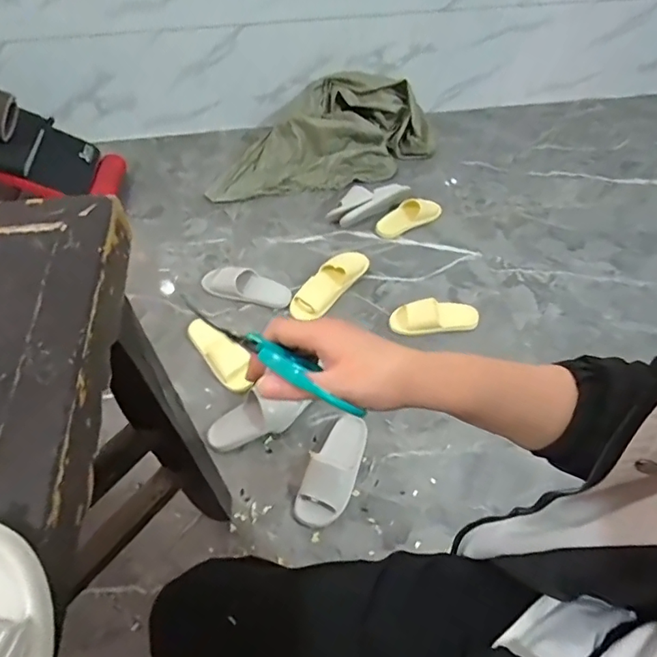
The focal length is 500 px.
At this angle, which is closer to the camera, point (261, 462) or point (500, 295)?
point (261, 462)

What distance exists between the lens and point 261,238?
167.8cm

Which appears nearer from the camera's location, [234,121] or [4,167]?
[4,167]

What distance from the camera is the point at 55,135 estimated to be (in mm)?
1716

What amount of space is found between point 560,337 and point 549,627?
3.975 feet

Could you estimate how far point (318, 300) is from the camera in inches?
57.43

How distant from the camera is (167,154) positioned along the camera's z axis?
2032mm

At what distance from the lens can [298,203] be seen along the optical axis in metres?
1.77

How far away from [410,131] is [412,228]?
1.322 feet

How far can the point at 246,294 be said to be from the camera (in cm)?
149.8

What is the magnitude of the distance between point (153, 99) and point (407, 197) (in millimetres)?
1046

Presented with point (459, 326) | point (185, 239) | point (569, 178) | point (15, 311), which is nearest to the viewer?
point (15, 311)

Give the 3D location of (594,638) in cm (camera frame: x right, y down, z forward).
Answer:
(20.7, 24.1, 38.5)

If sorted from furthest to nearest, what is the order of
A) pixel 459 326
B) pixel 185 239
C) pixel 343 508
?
pixel 185 239 > pixel 459 326 > pixel 343 508

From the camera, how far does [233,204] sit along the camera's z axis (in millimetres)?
1755

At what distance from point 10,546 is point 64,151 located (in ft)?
5.88

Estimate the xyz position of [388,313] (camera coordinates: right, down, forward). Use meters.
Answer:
(0.176, -0.043, 1.466)

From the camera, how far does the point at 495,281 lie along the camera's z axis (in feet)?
5.19

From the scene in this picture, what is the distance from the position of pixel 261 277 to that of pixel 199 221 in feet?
1.15

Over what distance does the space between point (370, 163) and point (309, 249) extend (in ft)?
1.41

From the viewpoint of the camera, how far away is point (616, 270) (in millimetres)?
1666

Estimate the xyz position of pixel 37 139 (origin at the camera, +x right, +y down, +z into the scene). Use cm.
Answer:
(-98.0, -63.7, 166.7)

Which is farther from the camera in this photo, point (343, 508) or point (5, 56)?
point (5, 56)
